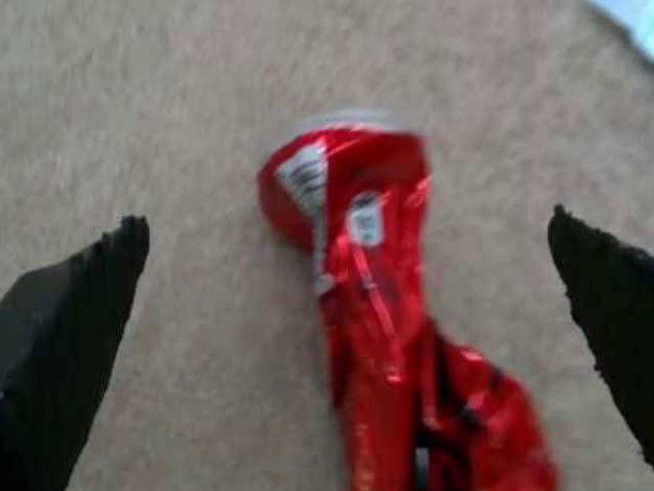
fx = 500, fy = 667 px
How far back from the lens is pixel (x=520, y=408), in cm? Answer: 12.5 centimeters or so.
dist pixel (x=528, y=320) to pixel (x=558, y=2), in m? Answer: Best guess: 0.140 meters.
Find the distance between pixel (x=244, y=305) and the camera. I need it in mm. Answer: Its depth is about 170 millimeters.
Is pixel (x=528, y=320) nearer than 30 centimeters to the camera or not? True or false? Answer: True.
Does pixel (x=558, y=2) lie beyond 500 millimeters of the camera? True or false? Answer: False.
